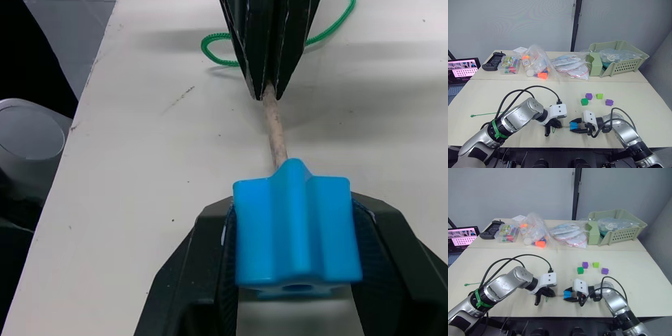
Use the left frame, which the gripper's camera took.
| the bright blue block at (297, 231) grip opening | 1 in |
| the bright blue block at (297, 231) camera depth | 3 in |
